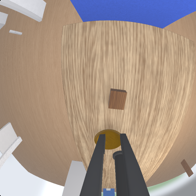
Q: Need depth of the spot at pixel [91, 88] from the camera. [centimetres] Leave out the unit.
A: 35.3
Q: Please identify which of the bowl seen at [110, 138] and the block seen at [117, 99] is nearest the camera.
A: block
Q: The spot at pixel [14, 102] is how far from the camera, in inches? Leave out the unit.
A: 49.3
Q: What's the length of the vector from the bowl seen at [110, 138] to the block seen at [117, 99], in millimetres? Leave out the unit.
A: 223
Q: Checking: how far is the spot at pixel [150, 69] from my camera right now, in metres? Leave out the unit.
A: 0.301
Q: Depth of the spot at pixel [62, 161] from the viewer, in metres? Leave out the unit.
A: 1.635
